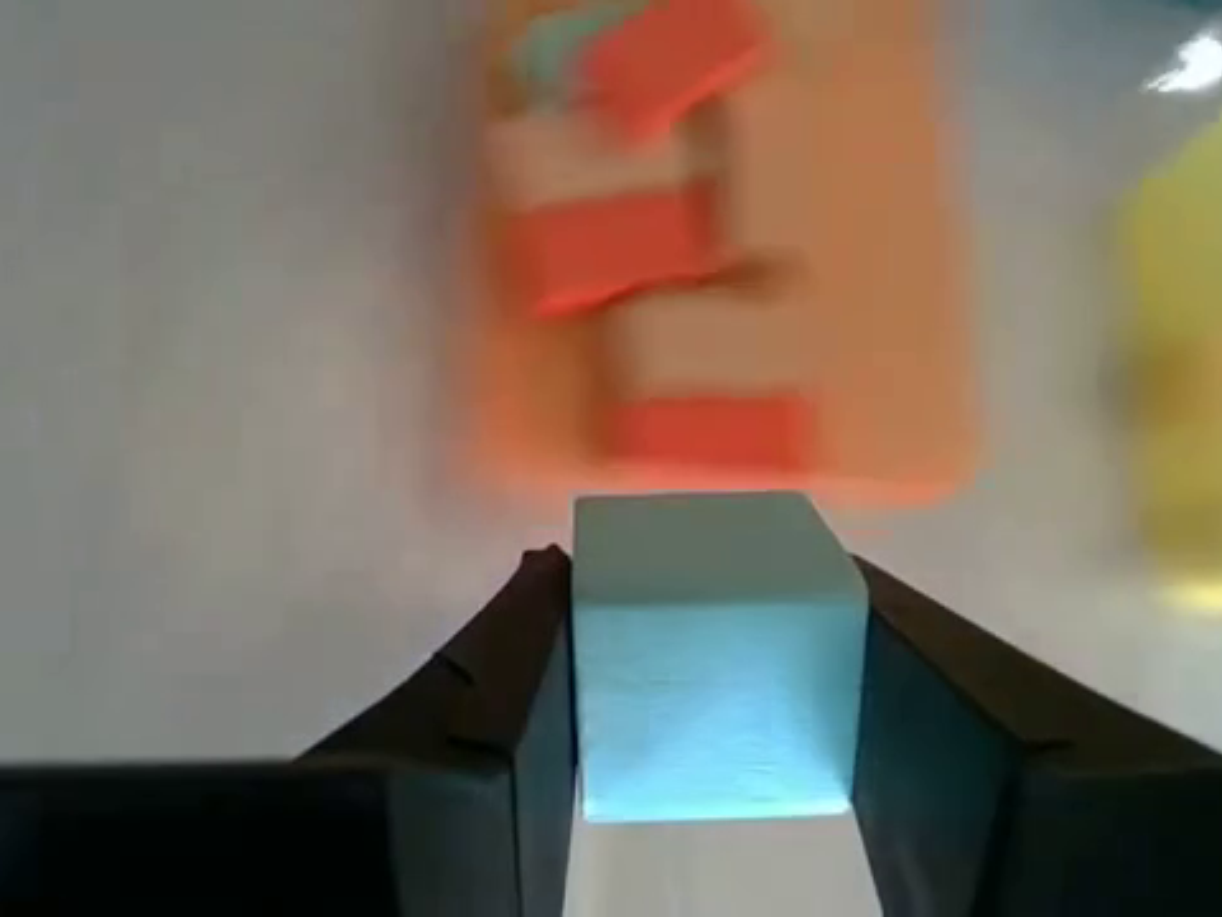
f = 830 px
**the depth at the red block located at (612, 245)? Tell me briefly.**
About 9.3 in from the camera.

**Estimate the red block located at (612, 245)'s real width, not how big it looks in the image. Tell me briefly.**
Around 1.1 in, I'd say.

